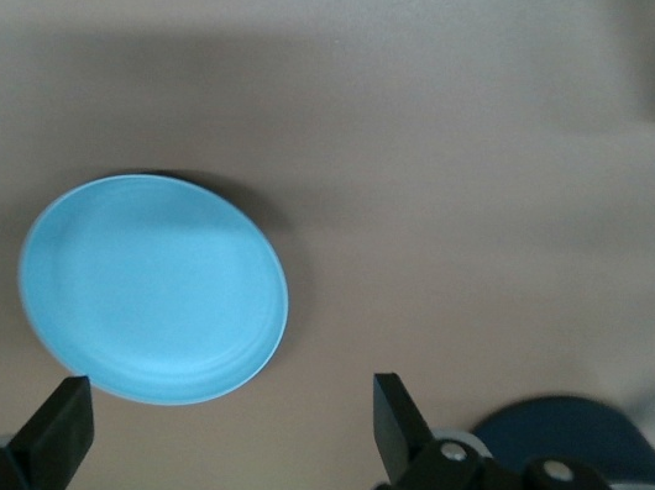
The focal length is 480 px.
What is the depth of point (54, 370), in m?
0.421
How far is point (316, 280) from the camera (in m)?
0.367
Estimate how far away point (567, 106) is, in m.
0.305
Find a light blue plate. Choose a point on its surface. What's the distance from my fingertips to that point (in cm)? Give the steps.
Where the fingertips would meet: pixel (234, 380), depth ≈ 16.4 cm
Light blue plate: pixel (155, 291), depth ≈ 37.9 cm
Ahead = object depth − fingertip depth = 37.9 − 16.4 = 21.5 cm
Right of the fingertips ≈ -7.7 cm
Down from the fingertips ≈ 0.8 cm
Distance = √(ahead² + right² + down²) = √(21.5² + (-7.7)² + 0.8²) = 22.9 cm
